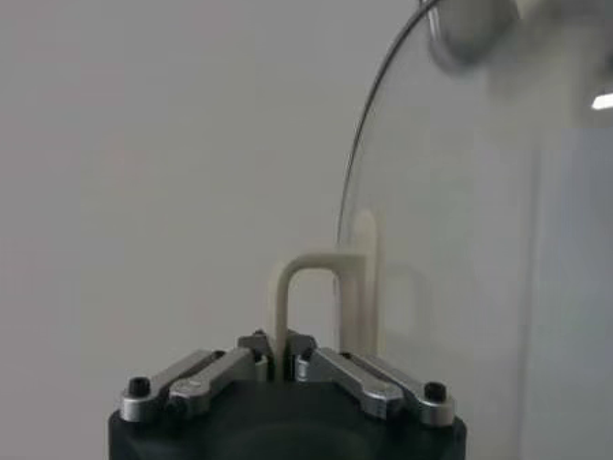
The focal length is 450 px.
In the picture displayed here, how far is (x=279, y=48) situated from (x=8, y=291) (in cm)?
50.8

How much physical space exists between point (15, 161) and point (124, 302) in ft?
0.842

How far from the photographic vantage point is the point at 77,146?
0.598m

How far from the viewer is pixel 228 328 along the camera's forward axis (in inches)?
23.95

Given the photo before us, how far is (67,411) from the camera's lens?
599 mm

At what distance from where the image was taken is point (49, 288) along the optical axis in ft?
1.956

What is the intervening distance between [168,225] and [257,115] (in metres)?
0.193

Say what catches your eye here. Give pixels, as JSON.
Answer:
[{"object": "glass", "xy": [501, 235]}]

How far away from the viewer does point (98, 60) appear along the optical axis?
1.945 ft

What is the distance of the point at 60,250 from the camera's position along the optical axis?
59.7 cm

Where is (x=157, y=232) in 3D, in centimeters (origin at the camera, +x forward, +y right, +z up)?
(60.1, -20.5, -0.4)

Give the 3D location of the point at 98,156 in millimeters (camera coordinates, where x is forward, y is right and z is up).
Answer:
(597, -288, 102)

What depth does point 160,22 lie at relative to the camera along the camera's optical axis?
23.22 inches

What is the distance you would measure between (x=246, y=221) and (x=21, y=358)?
1.238 feet

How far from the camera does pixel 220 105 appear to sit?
603 millimetres
